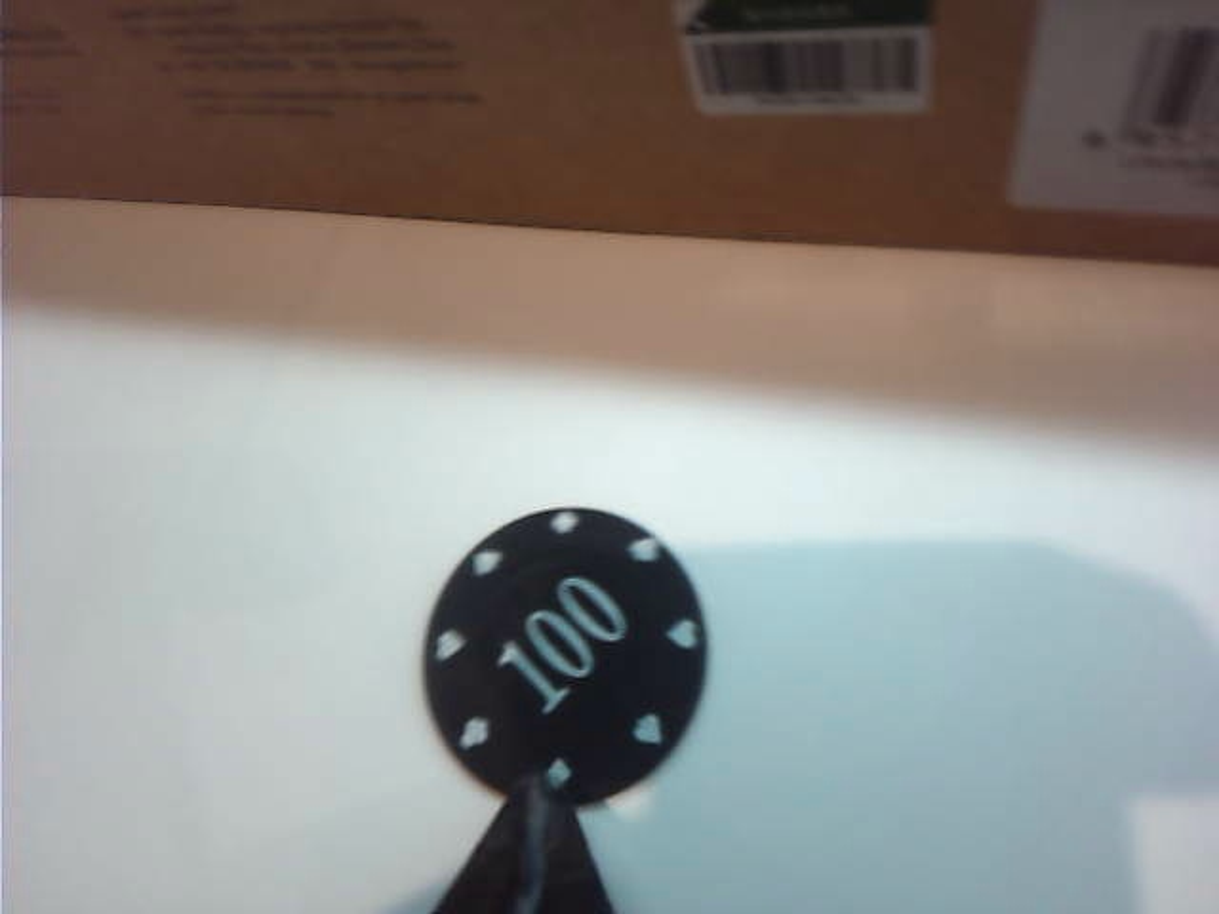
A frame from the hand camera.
I'm curious how wide the black chip is.
roughly 3.8 cm
Please tell me the depth of the black chip as seen from the camera.
Depth: 11.2 cm.
